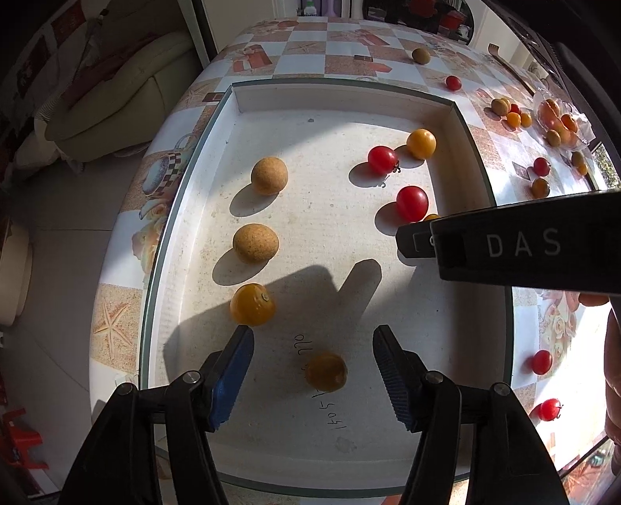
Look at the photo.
Between pixel x=329, y=367 and pixel x=131, y=324, the one that lies farther from the camera is pixel x=131, y=324.
In this image, the depth of pixel x=237, y=228 is roughly 162 millimetres.
Measured point to point, pixel x=329, y=367 and pixel x=131, y=324 are 147 millimetres apart.
distance from pixel x=237, y=228 to pixel x=305, y=433 is roughly 141 millimetres
The camera is separated from pixel x=280, y=269 by 150 millimetres.
The estimated depth of pixel x=305, y=433 from the camera is 115 millimetres.
distance from pixel x=280, y=269 to pixel x=315, y=399 is roughly 82 millimetres
